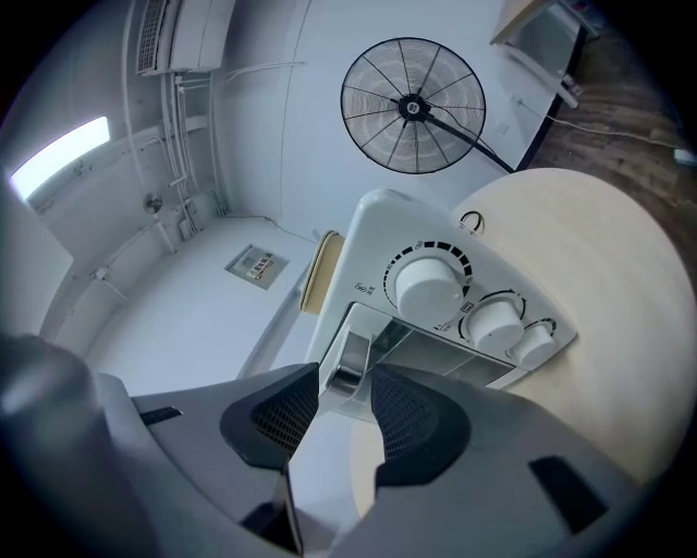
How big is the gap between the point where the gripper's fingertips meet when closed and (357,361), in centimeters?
1.6

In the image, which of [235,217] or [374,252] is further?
[235,217]

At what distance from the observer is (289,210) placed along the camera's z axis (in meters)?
1.826

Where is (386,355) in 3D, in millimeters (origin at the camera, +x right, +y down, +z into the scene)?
(36, 67, 139)

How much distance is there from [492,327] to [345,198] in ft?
5.550

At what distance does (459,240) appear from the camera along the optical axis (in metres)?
0.073

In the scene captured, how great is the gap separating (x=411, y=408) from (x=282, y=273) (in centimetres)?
167.6

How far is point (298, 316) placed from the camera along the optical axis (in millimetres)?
1456

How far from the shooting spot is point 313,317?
1481mm

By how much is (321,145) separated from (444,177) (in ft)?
3.622

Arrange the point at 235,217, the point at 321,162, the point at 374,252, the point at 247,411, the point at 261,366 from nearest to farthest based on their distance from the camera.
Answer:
1. the point at 247,411
2. the point at 374,252
3. the point at 261,366
4. the point at 321,162
5. the point at 235,217

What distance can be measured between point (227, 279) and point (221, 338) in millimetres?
594

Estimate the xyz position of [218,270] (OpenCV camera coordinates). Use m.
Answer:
(-1.307, -0.113, 1.423)

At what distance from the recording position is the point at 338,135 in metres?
1.133

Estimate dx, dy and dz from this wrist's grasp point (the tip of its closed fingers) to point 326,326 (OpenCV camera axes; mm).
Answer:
(-10, -17, 24)

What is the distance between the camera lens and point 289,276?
5.193 ft

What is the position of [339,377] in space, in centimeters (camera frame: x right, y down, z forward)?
(-0.5, 6.6, 10.4)

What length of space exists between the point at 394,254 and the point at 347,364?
79mm

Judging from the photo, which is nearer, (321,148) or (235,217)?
(321,148)

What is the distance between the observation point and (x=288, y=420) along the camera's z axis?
0.222 ft

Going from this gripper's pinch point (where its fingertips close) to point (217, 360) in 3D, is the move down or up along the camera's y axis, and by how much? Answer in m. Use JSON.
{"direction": "down", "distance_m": 0.531}

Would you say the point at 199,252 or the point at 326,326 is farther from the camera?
the point at 199,252

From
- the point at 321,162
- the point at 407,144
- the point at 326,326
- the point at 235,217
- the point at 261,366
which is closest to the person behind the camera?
the point at 326,326

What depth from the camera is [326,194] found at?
5.118ft

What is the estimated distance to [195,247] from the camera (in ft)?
5.006

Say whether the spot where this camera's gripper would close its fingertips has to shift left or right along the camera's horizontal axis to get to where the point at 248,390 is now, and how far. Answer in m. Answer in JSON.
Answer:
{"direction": "left", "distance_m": 0.036}

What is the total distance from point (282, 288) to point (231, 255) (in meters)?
0.757
